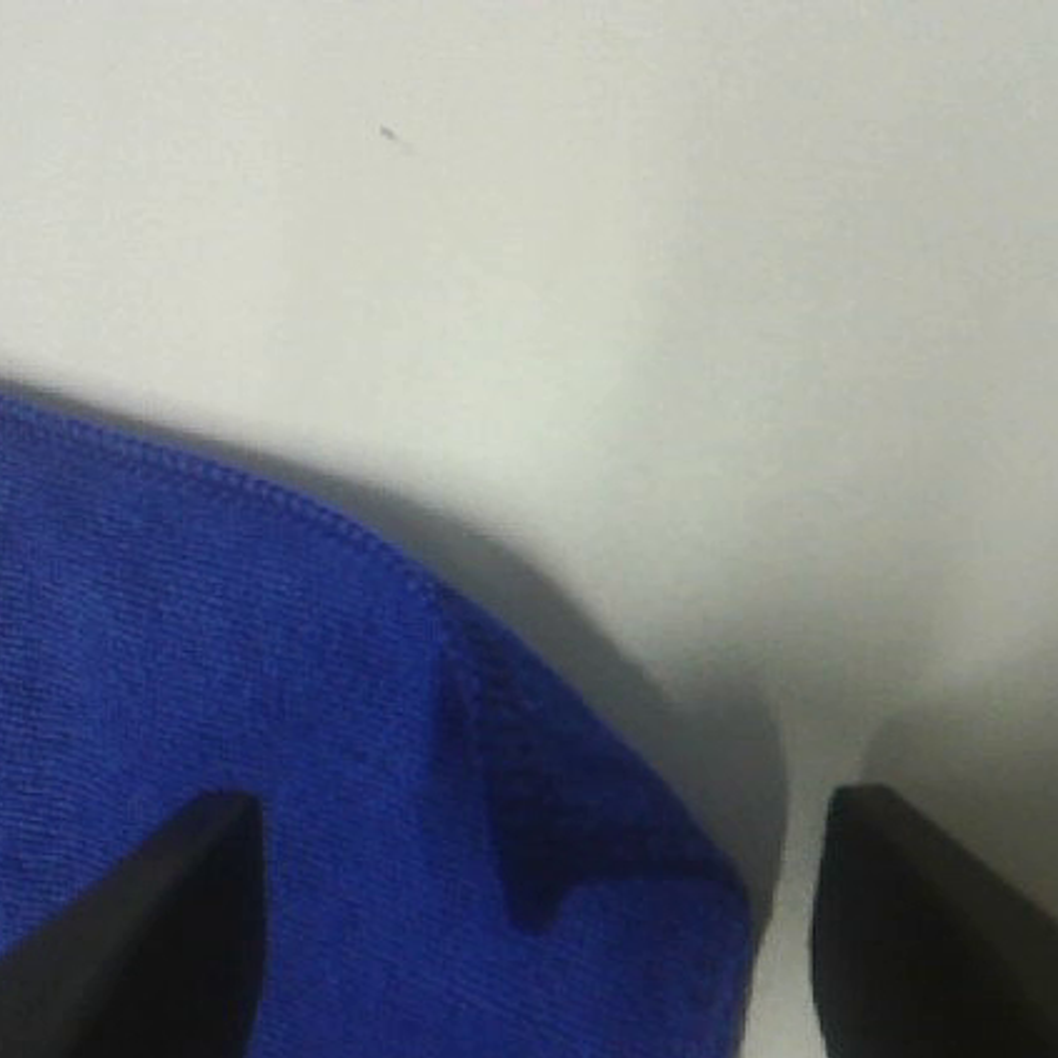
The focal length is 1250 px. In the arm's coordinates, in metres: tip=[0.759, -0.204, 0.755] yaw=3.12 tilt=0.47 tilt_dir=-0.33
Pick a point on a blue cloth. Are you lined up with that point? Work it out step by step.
Blue cloth: at (33, 626)
Spot straight below the gripper: (567, 859)
Error right in the picture ≈ -0.081 m
Error up in the picture ≈ 0.011 m
Picture right, in the arm's axes = (cos(yaw), sin(yaw)) = (cos(3.12), sin(3.12)) = (-1.000, 0.022)
Picture up, in the arm's axes = (-sin(yaw), cos(yaw)) = (-0.022, -1.000)
Move = error right × picture right + error up × picture up = -0.081 × (-1.000, 0.022) + 0.011 × (-0.022, -1.000) = (0.081, -0.013) m
Goal = tip + move = (0.759, -0.204) + (0.081, -0.013) = (0.840, -0.217) m
Length of the move = √(0.081² + (-0.013)²) = 0.082 m
Lined up (within 0.02 m)? 0.082 ≥ 0.02, so no
